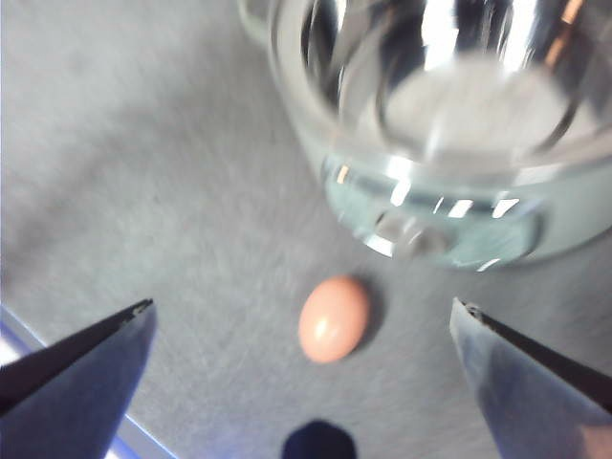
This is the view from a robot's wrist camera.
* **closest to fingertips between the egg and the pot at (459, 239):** The pot.
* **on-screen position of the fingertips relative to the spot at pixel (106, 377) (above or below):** Above.
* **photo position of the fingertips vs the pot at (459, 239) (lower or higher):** Lower.
